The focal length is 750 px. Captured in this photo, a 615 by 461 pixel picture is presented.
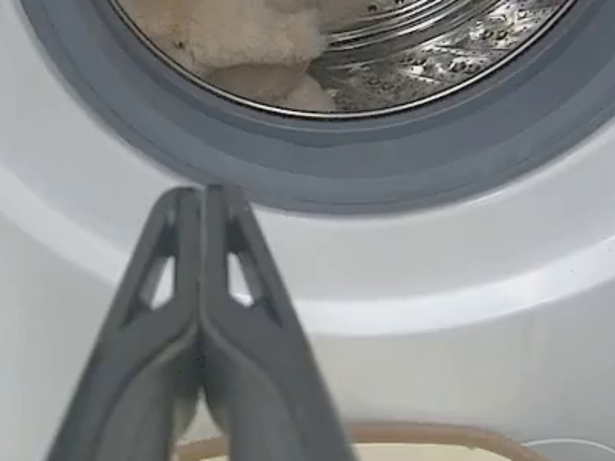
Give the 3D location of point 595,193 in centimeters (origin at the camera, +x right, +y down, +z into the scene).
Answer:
(15.7, -2.1, 43.0)

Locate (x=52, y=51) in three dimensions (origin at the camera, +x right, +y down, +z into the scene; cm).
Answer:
(-13.1, -9.1, 36.3)

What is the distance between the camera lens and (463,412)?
522 millimetres

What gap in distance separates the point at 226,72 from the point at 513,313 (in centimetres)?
25.1

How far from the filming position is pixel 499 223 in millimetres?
443

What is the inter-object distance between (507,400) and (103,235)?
0.283m

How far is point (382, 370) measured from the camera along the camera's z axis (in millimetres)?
492

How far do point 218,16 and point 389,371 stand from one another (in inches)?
10.29

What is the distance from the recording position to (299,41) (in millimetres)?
528

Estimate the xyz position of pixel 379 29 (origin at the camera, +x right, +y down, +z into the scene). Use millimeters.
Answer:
(67, -195, 721)

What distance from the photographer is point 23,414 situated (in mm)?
529

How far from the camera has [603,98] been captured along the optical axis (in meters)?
0.390

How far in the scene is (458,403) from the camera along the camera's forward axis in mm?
515

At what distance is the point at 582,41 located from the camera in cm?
40.3

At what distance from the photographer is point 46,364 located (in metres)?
0.492
